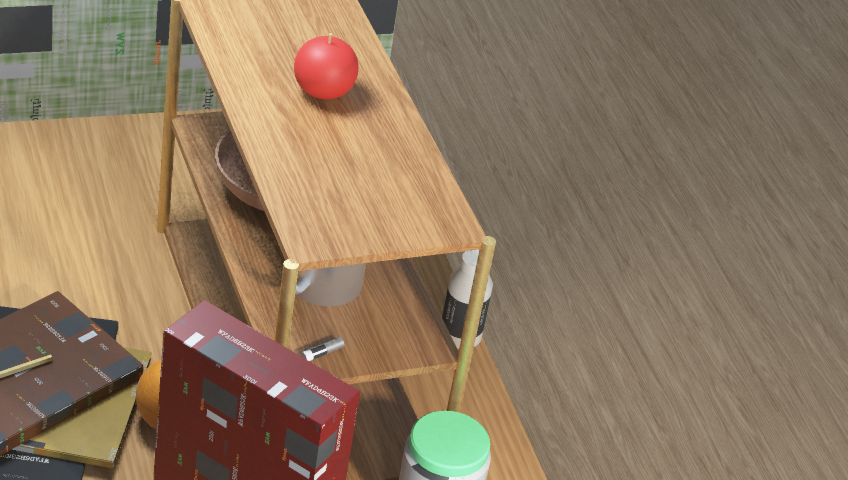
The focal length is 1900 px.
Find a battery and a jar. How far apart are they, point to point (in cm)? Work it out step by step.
Battery: at (323, 349), depth ~ 180.3 cm
Jar: at (446, 448), depth ~ 179.4 cm
Gap across the image ~ 15.0 cm
Depth gap = 180.3 - 179.4 = 0.9 cm
Total distance = sqrt(gap across the image**2 + depth gap**2) = sqrt(15.0**2 + 0.9**2) = 15.0 cm
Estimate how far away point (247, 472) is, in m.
1.67
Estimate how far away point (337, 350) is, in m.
1.82
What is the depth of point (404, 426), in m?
1.97
